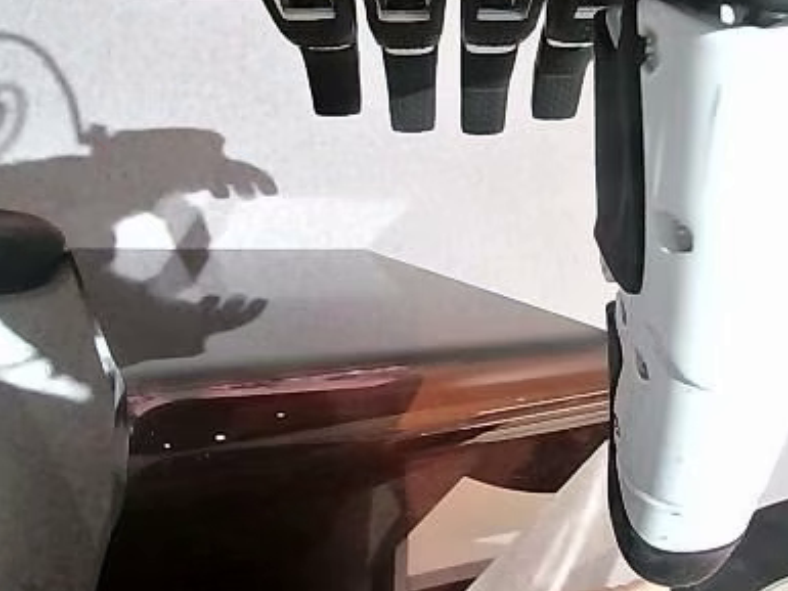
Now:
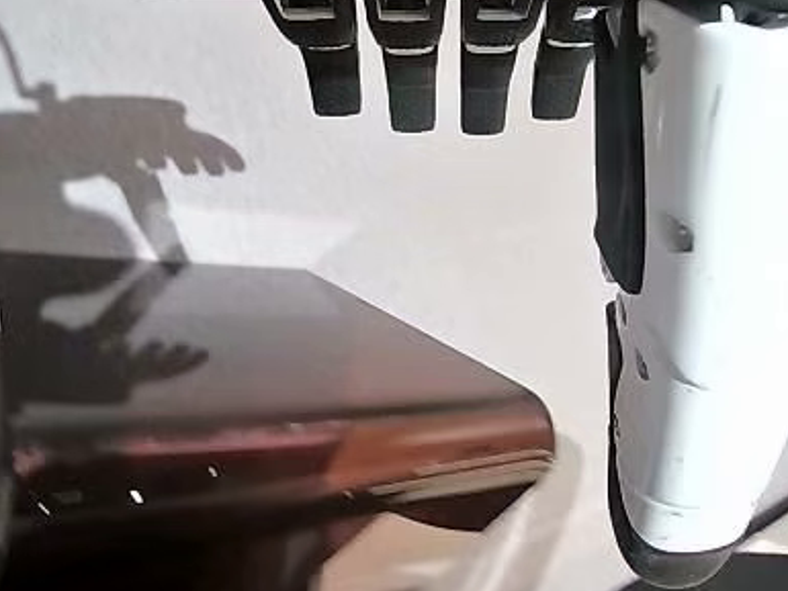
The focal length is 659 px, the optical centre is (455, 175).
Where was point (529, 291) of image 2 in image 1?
[585, 257]
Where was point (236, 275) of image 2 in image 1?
[298, 257]
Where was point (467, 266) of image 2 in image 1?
[521, 237]
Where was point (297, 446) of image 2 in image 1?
[375, 387]
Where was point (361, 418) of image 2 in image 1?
[432, 361]
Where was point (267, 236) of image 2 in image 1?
[323, 220]
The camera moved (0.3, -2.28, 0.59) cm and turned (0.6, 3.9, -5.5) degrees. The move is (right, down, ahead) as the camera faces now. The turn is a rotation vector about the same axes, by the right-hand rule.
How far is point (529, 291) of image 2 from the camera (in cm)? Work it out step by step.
Match in image 1: (585, 257)
Lens distortion: small
Corrected for the turn = (585, 257) rotated by (-0.6, -3.9, 5.5) degrees = (530, 273)
Disparity in y = 273 - 291 = -18 px
Pixels from centre = 273 - 175 = 98 px
Depth = (focal length * move down - pixels from centre * move ahead) / disparity = (659 * (-2.28) - 98 * 0.59) / (-18) = (-1502.52 - 57.82) / (-18) = -1560.34 / (-18) = 86.7 cm
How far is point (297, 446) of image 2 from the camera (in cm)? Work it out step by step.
Match in image 1: (375, 387)
Lens distortion: small
Corrected for the turn = (375, 387) rotated by (-0.6, -3.9, 5.5) degrees = (308, 386)
Disparity in y = 386 - 446 = -60 px
Pixels from centre = 386 - 175 = 211 px
Depth = (focal length * move down - pixels from centre * move ahead) / disparity = (659 * (-2.28) - 211 * 0.59) / (-60) = (-1502.52 - 124.49) / (-60) = -1627.01 / (-60) = 27.1 cm
